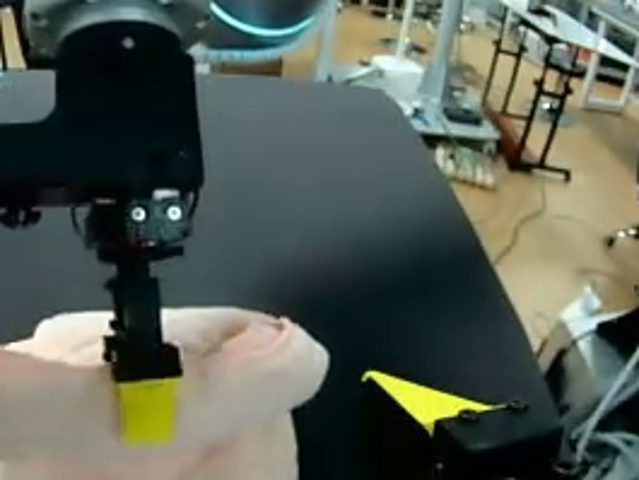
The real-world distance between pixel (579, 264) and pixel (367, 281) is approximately 170cm.
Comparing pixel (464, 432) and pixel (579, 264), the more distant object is pixel (579, 264).
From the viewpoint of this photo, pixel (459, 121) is 234cm away.
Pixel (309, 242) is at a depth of 51cm.
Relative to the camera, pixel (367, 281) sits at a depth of 48cm.
